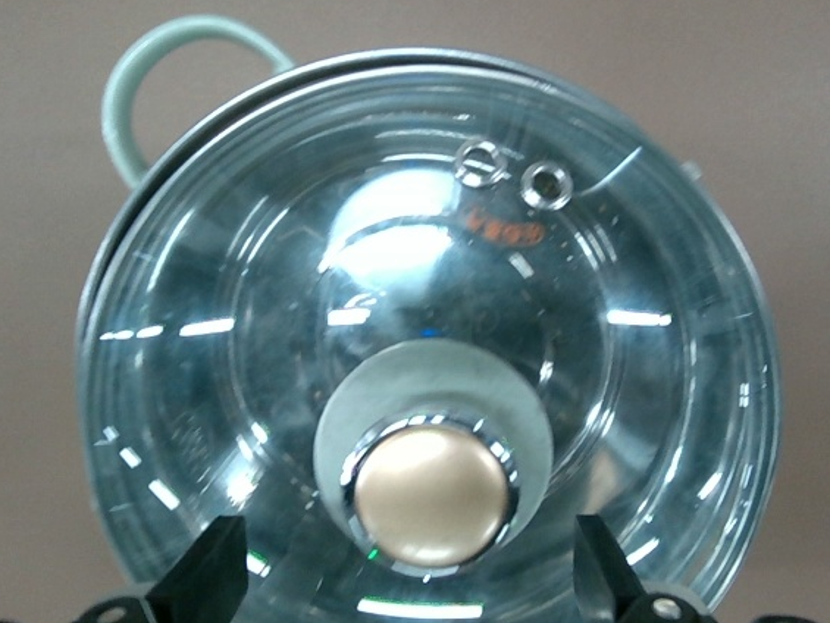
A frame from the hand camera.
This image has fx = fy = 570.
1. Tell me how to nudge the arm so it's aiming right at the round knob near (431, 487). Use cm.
right by 0.7; up by 2.2
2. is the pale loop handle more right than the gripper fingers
nope
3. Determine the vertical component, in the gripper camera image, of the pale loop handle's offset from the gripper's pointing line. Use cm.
up by 13.4
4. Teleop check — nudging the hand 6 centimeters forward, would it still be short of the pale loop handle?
nope
